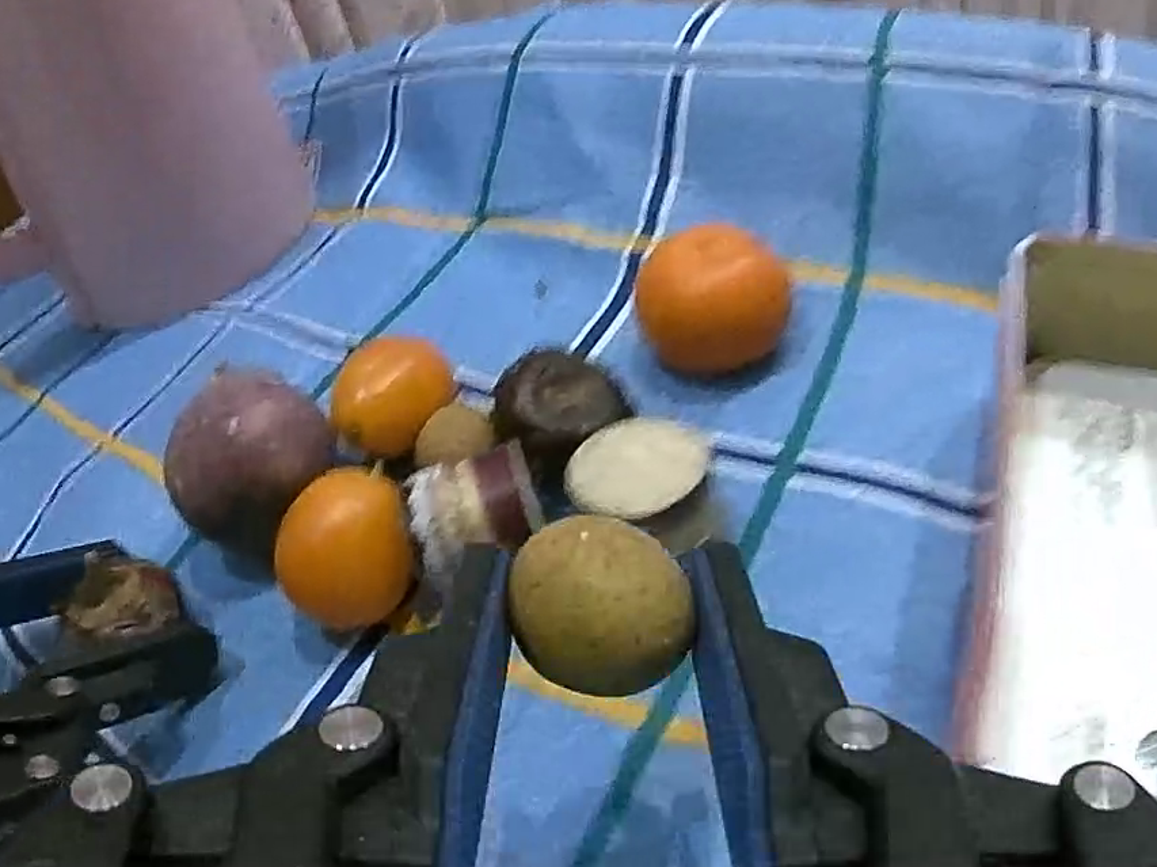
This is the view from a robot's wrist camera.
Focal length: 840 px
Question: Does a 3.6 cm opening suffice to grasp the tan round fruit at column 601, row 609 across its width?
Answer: Yes

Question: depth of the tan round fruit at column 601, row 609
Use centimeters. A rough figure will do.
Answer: Approx. 11 cm

